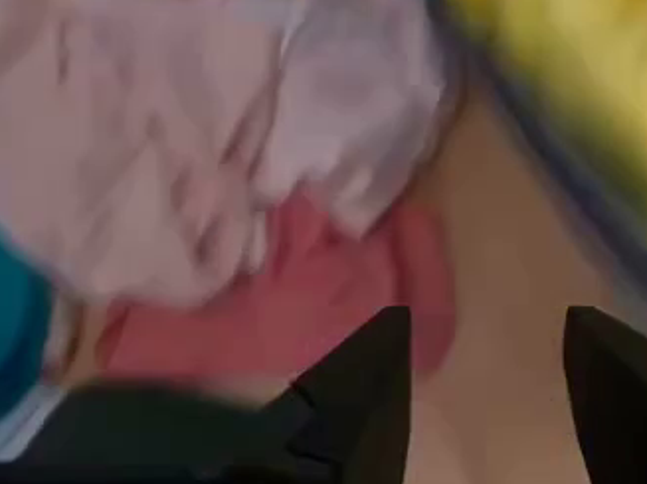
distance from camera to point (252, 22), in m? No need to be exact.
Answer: 0.41
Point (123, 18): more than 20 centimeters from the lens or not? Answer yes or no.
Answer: yes
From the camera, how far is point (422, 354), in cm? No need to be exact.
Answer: 38
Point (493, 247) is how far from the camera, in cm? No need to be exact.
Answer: 39
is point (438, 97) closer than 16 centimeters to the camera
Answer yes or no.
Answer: no
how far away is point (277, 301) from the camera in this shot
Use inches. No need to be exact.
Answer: 15
